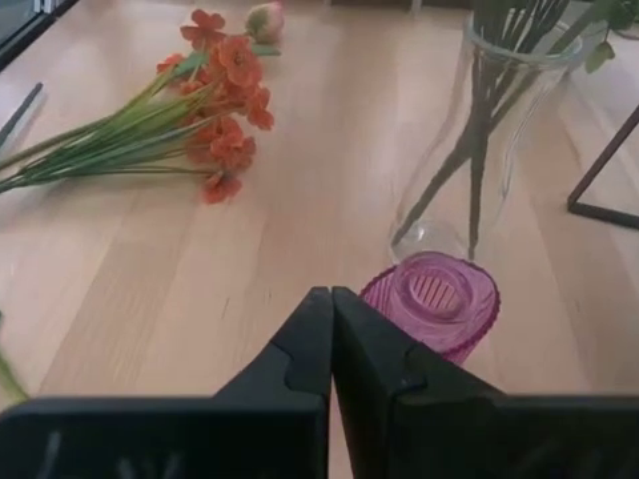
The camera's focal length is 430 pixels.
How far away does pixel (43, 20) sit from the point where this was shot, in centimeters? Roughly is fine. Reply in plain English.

Pixel (43, 20) has a depth from the camera of 45 centimeters.

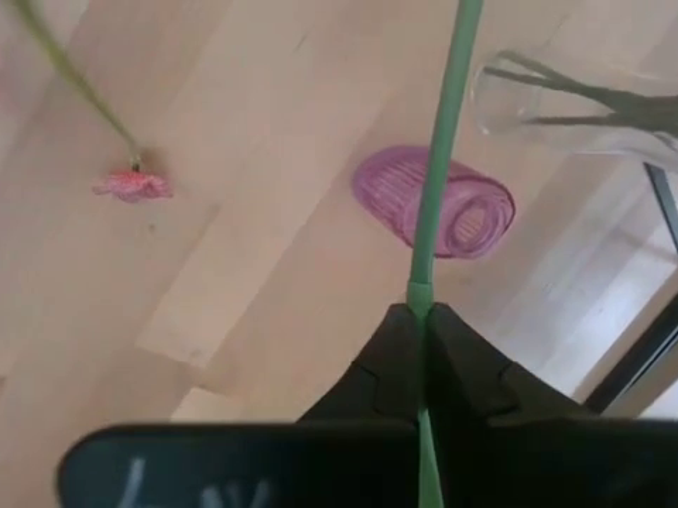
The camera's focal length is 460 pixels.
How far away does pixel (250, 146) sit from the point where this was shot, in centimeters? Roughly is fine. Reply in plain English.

Pixel (250, 146) has a depth from the camera of 24 centimeters.

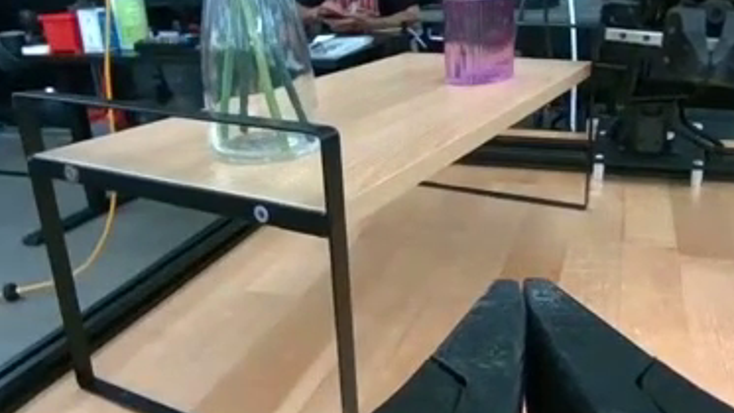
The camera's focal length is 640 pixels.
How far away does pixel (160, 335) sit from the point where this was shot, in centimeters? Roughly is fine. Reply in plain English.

Pixel (160, 335) has a depth from the camera of 46 centimeters.

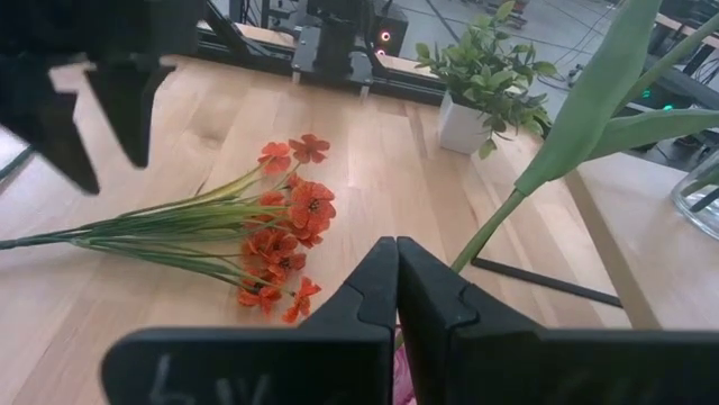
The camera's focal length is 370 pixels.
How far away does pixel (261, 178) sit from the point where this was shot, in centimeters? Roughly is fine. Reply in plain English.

Pixel (261, 178) has a depth from the camera of 37 centimeters.

